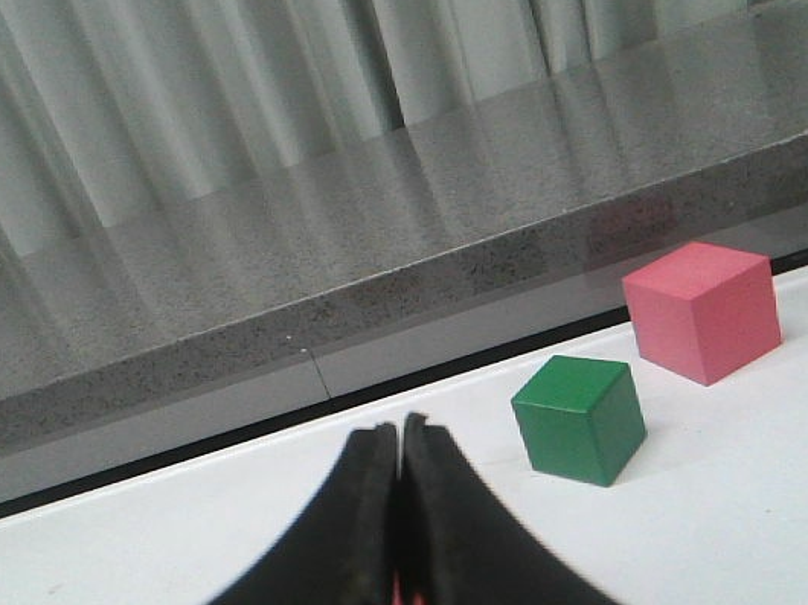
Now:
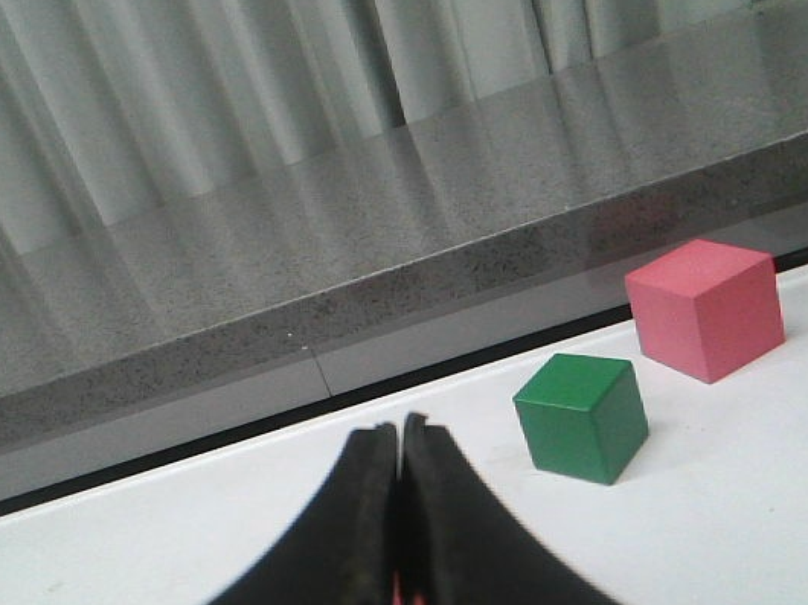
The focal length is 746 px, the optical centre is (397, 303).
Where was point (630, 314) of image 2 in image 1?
[627, 316]
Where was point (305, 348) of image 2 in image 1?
[304, 350]
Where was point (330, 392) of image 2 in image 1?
[329, 394]
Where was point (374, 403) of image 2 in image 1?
[373, 404]
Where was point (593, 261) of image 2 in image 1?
[592, 263]
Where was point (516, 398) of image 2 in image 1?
[514, 400]
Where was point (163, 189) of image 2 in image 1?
[163, 192]
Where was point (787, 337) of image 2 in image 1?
[784, 339]
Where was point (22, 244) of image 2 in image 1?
[21, 246]
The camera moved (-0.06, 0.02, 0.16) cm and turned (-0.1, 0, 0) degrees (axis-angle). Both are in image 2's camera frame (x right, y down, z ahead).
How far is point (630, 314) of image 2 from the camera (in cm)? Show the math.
In image 1: (627, 316)
Lens distortion: small
Corrected for the turn = (627, 316) rotated by (0.1, 0, 0) degrees = (627, 315)
Shift in x = 627 − 630 = -3 px, too small to triangulate
Depth by eye ≈ 54.9 cm
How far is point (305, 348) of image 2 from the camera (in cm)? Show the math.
In image 1: (304, 350)
Lens distortion: small
Corrected for the turn = (304, 350) rotated by (0.1, 0, 0) degrees = (304, 349)
Shift in x = 304 − 305 = -1 px, too small to triangulate
Depth by eye ≈ 54.9 cm
